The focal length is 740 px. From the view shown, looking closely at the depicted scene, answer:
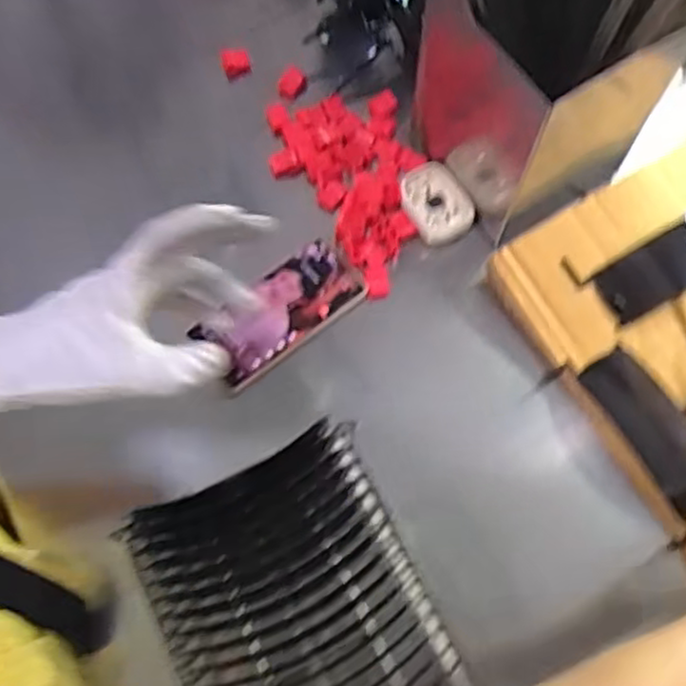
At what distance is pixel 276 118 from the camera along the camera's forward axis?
0.75 metres

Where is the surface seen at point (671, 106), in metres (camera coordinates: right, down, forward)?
(0.393, -0.283, 0.880)

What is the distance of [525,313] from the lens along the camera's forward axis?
65.9 cm

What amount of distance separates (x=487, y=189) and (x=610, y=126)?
4.84 inches

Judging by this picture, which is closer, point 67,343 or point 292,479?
point 67,343

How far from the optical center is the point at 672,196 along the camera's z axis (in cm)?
68.1

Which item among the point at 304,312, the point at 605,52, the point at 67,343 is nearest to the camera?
the point at 67,343

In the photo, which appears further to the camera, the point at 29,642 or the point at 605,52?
the point at 605,52

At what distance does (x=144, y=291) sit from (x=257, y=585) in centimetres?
24.8

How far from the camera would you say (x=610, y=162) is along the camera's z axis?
0.71 metres

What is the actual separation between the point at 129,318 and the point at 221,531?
0.20 m

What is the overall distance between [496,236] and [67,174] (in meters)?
0.49

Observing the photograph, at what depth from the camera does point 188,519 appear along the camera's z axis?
50.3cm

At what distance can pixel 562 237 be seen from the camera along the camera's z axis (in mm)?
672

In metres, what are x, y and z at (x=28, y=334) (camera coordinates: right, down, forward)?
(-0.162, -0.004, 0.377)

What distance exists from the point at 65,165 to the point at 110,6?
0.49 m

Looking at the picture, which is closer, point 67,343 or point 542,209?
point 67,343

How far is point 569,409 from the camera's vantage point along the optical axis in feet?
2.16

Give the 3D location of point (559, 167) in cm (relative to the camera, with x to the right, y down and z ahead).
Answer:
(20.3, -16.5, 69.0)

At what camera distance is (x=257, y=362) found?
2.145ft

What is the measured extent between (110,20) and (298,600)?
1009 mm

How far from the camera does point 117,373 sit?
0.37 meters

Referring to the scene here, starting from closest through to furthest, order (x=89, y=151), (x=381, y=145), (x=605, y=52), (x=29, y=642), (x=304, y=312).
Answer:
(x=29, y=642), (x=605, y=52), (x=304, y=312), (x=381, y=145), (x=89, y=151)
